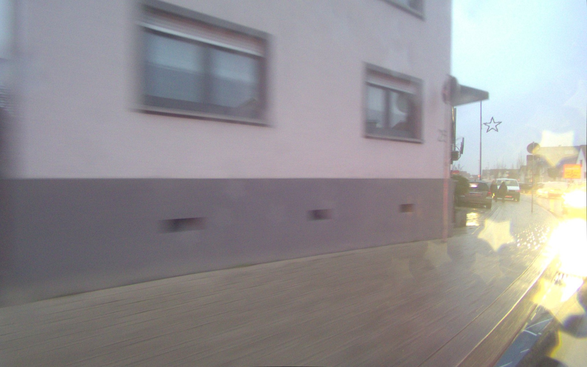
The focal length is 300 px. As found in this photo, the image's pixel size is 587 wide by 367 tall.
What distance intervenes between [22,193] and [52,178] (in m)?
0.30

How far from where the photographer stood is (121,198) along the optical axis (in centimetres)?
370

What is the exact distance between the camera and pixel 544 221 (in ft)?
38.8

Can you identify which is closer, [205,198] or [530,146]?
[205,198]

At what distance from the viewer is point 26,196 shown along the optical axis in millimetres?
3216

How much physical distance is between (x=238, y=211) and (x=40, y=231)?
2287 millimetres

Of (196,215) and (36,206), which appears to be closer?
(36,206)

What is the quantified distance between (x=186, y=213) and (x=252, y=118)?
1665 millimetres

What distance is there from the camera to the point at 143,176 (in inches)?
153

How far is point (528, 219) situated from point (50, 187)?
1525 cm

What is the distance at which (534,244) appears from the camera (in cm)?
724

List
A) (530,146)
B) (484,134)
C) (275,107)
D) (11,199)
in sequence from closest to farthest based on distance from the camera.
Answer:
(11,199) < (275,107) < (530,146) < (484,134)

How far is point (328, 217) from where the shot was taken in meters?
5.49

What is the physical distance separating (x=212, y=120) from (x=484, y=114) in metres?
27.6

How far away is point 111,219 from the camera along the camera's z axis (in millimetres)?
3649

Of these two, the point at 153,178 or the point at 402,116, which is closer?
the point at 153,178

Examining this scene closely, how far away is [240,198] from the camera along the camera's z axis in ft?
14.8

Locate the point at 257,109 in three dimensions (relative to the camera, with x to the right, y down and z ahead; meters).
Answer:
(-0.51, -1.10, 4.92)

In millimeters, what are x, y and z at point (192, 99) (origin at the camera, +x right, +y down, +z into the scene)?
(-1392, -1105, 4341)

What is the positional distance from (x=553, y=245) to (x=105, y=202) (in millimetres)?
9473

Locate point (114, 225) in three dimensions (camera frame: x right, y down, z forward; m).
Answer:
(-2.11, 0.53, 3.64)

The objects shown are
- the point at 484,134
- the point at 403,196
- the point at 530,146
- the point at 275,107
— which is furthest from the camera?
the point at 484,134

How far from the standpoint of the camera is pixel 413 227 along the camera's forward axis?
6747 mm
